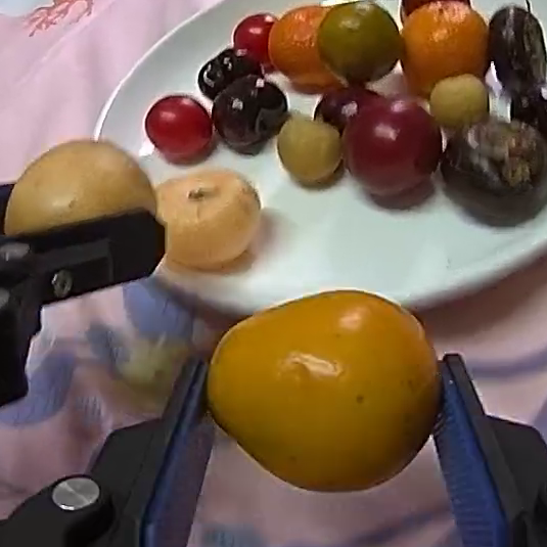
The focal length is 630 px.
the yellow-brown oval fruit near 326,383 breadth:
4.2 centimeters
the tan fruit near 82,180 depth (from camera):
15.8 centimeters
